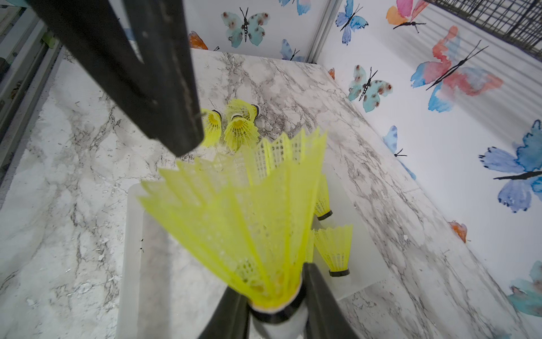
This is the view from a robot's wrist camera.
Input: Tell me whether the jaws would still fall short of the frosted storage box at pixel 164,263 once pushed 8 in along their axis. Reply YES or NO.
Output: NO
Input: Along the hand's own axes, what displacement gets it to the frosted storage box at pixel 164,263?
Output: The gripper should go 13.0 cm to the left, 10.7 cm down and 9.0 cm forward.
